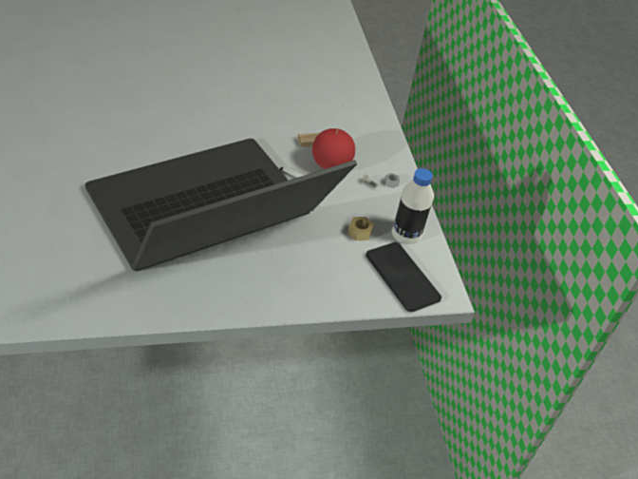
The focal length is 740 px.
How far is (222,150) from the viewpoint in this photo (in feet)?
4.504

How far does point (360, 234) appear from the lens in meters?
1.252

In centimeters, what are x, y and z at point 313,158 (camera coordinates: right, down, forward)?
(-1.0, -15.1, 137.0)

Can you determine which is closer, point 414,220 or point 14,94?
point 414,220

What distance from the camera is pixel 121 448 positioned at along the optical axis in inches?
76.58

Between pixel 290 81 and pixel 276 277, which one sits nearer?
pixel 276 277

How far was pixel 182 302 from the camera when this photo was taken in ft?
3.692

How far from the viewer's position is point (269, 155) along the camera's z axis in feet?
4.587

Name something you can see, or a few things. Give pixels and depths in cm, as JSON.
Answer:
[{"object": "phone", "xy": [403, 277], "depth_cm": 120.4}, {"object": "laptop", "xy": [198, 187], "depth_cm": 129.2}, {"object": "bottle", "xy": [414, 208], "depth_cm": 121.3}, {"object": "nut", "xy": [363, 232], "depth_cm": 125.0}]

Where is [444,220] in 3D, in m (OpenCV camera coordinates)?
(0.343, -0.053, 1.998)

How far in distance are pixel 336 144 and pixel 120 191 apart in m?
0.386

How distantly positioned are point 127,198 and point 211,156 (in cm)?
18.2

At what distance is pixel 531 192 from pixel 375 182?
0.368 meters

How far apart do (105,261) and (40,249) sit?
104 millimetres

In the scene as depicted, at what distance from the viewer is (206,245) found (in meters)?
1.197

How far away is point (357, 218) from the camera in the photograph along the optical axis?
1274 millimetres

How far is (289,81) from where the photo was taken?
158.3 cm

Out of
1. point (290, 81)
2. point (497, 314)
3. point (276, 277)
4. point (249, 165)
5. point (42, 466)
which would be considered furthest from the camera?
point (42, 466)
